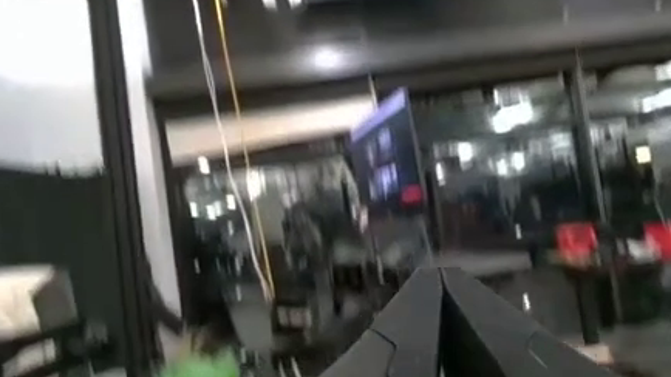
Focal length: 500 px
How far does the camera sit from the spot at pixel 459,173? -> From the lens, the spot at pixel 459,173 is about 3.791 metres away.
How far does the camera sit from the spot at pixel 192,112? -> From the lens, the spot at pixel 192,112 is about 3.841 metres away.
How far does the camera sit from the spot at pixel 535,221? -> From the lens, the spot at pixel 535,221 is about 3.683 metres away.
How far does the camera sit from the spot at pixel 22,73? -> From the lens, the spot at pixel 22,73 is about 3.443 metres away.
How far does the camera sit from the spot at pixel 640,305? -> From the lens, the spot at pixel 640,305 is about 3.481 metres away.
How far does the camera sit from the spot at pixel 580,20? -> From the lens, the spot at pixel 580,20 is about 3.446 metres away.
